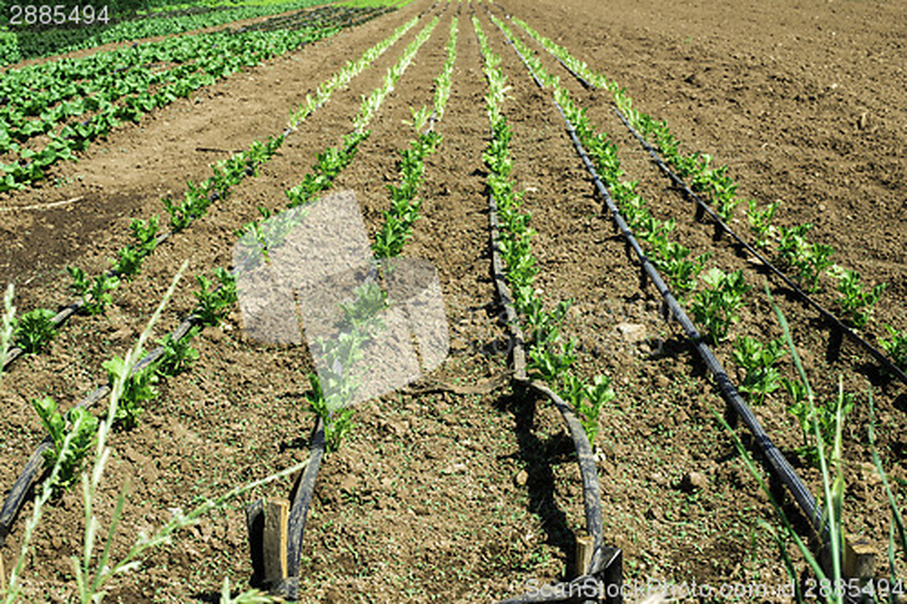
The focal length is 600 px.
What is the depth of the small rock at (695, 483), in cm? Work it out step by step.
Endpoints: (680, 482), (708, 482)
Actual size ≈ 14.3 cm
Apparent size = 708 - 680 = 28 px
Distance from the camera = focal length × actual size / apparent size = 600 × 14.3 / 28 = 306.4 cm
